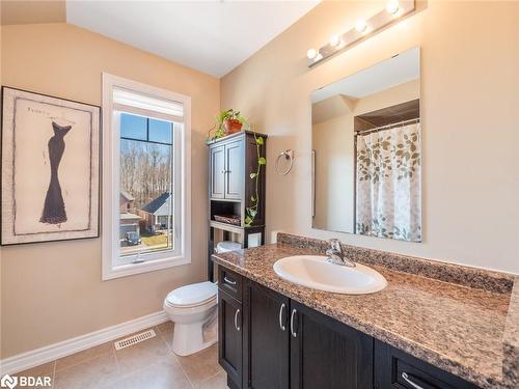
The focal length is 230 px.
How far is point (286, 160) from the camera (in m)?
1.925
